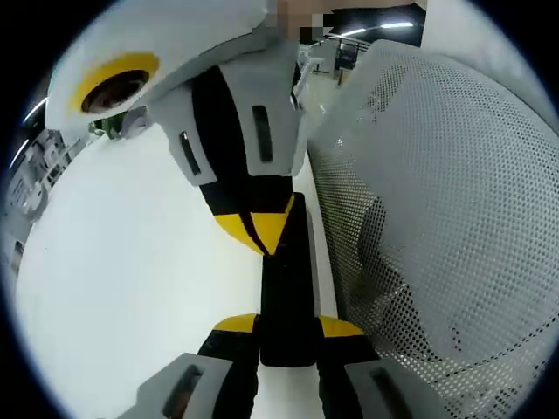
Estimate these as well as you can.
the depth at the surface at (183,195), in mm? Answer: 203 mm
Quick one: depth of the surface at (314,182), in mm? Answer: 223 mm
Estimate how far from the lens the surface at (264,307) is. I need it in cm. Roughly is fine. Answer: 11 cm
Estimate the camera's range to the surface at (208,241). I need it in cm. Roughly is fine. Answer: 17 cm
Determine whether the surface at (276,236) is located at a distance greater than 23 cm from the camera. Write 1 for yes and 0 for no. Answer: 0
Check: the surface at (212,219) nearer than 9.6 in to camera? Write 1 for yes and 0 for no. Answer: 1
